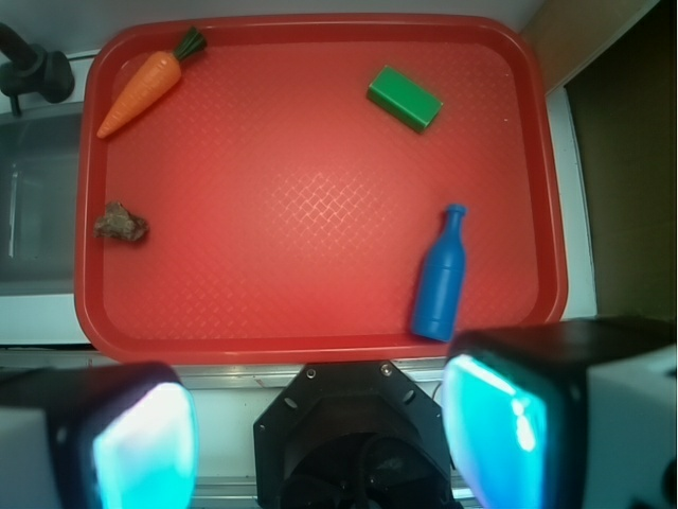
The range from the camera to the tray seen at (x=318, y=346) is 11.5 in.
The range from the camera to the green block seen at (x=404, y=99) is 12.3 in.
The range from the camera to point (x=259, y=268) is 12.2 in.
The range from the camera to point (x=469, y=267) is 12.2 in.
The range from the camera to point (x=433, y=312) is 11.1 in.
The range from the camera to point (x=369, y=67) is 12.9 in.
